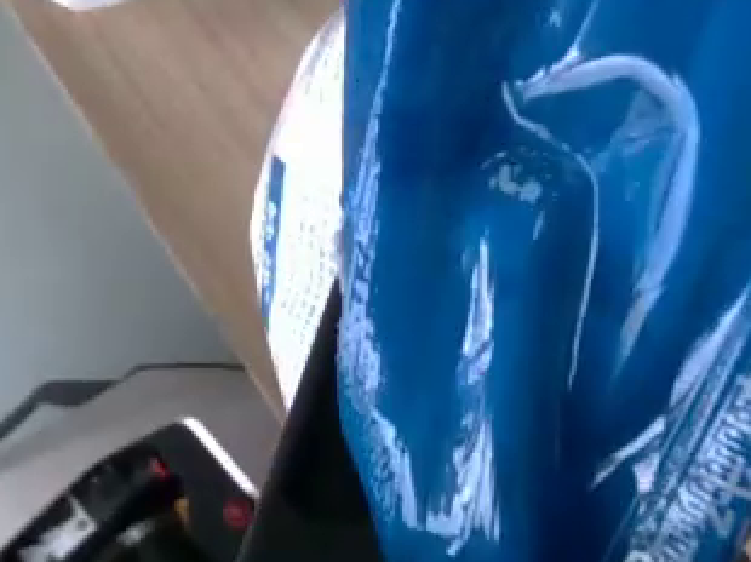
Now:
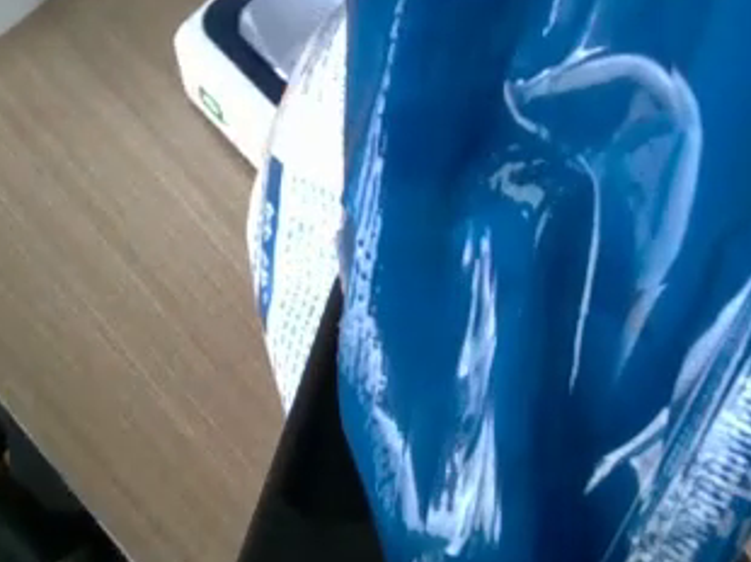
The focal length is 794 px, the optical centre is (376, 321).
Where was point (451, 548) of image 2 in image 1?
moved
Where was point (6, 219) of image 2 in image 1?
[195, 110]
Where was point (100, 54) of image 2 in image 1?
out of view
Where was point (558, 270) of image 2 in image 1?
on the gripper
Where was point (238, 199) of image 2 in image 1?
hidden
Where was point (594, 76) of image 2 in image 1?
on the gripper
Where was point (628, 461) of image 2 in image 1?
on the gripper
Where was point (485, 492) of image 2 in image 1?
moved
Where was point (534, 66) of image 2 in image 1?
on the gripper
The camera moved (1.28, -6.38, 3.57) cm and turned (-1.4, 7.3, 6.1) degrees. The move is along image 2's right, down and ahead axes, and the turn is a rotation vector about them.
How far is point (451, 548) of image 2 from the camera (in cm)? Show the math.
Match in image 1: it moved, so can't triangulate
Estimated depth ~ 6.8 cm
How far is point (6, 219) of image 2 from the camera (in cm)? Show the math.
Match in image 1: (195, 110)
Lens distortion: small
With the camera's turn undone = (195, 110) rotated by (1.4, -7.3, -6.1) degrees = (59, 107)
Shift in y = 107 - 219 = -112 px
Pixels from centre = 107 - 321 = -214 px
Depth = (focal length * move down - pixels from centre * move ahead) / shift = (794 * (-6.38) - (-214) * 3.57) / (-112) = (-5065.72 - (-763.98)) / (-112) = -4301.74 / (-112) = 38.4 cm
